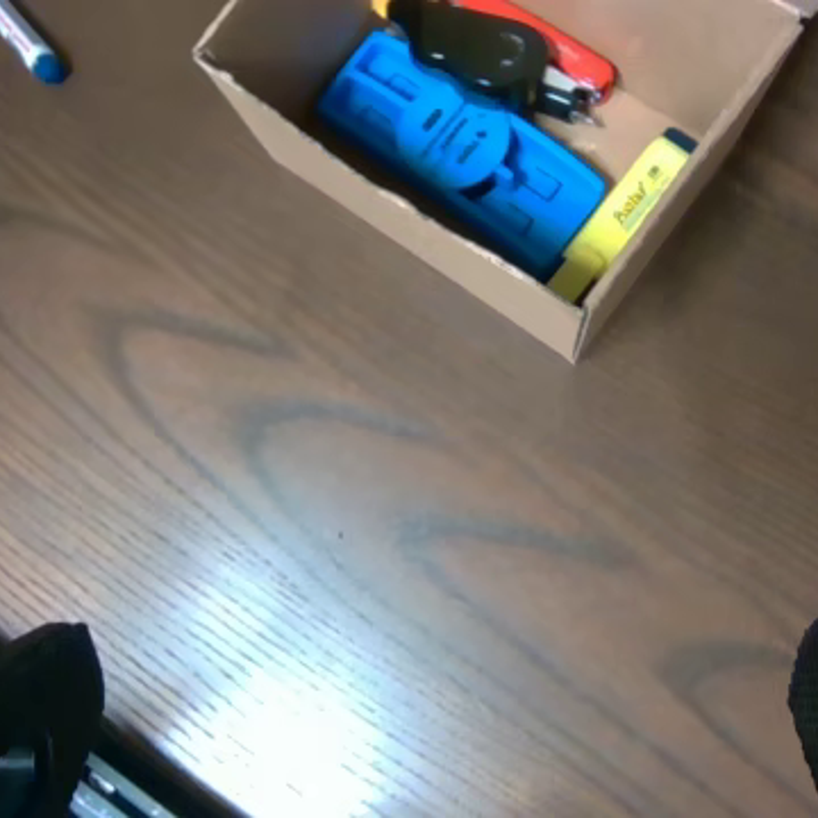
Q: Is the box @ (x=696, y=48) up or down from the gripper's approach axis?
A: In the end effector's frame, pointing straight at the box @ (x=696, y=48) requires the gripper to move up.
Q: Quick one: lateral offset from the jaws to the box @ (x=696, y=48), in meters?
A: From here, 0.109 meters to the right.
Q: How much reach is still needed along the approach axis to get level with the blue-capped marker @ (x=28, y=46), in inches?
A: About 14.6 inches along the axis.
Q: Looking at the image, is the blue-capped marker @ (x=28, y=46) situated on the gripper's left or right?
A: left
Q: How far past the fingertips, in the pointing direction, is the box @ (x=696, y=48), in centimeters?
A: That'd be 27.9 centimeters.
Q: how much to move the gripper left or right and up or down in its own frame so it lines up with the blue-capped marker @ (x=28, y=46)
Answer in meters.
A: It's 0.227 meters to the left and 0.084 meters up.
